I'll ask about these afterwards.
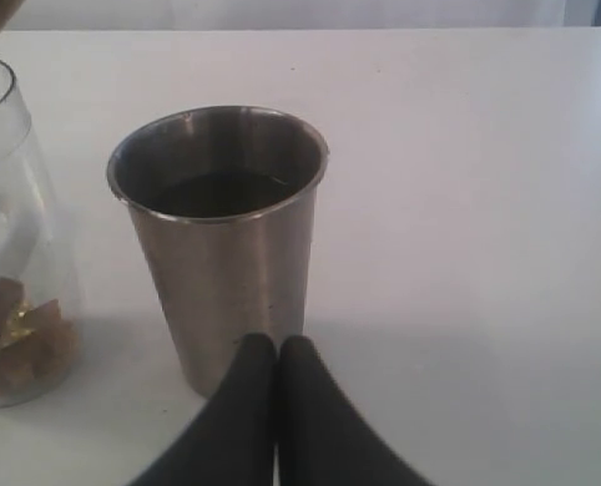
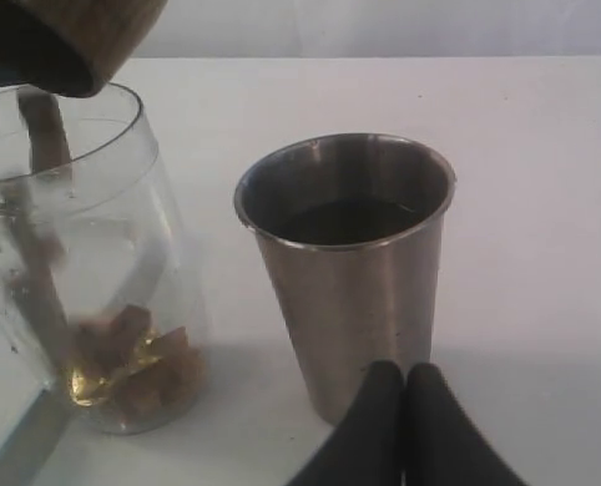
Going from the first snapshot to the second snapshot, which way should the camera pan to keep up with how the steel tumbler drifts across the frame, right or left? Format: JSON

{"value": "right"}

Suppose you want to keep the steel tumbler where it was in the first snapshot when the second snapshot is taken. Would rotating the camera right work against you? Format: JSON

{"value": "no"}

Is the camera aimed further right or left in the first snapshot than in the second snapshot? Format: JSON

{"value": "right"}

